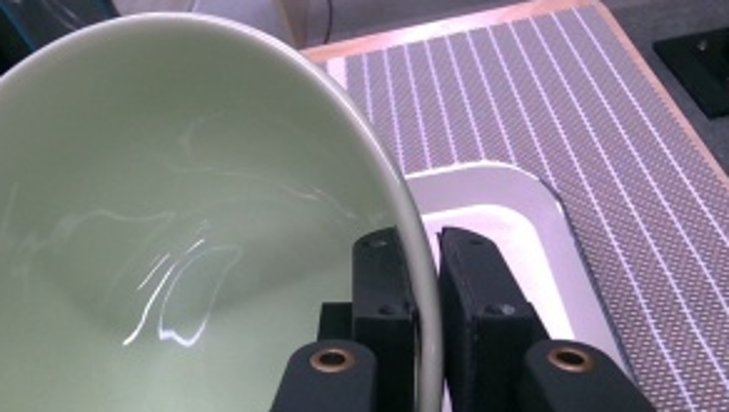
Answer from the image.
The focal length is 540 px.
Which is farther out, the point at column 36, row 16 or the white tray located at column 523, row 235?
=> the point at column 36, row 16
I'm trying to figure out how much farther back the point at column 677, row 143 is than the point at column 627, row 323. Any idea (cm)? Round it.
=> 5 centimetres
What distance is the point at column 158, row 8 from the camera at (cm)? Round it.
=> 209 centimetres
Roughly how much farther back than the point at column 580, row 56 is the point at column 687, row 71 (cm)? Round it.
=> 98 centimetres
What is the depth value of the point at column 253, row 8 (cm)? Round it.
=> 192 centimetres
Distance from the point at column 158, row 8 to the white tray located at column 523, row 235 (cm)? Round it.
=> 218 centimetres
